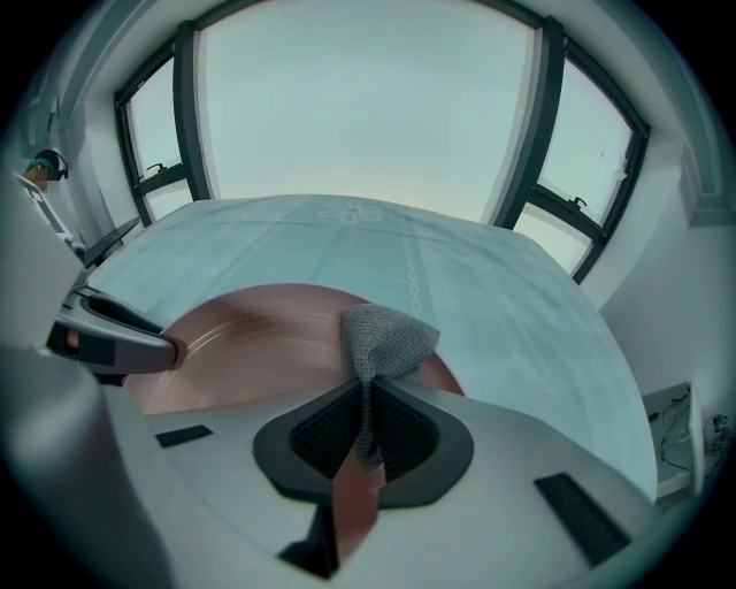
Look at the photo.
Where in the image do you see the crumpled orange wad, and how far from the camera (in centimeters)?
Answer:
I don't see the crumpled orange wad anywhere in the frame.
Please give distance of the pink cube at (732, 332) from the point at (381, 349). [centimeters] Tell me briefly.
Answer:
I can't see the pink cube here.
20 centimeters: is the grey cloth farther than that from the camera?
Answer:
Nope
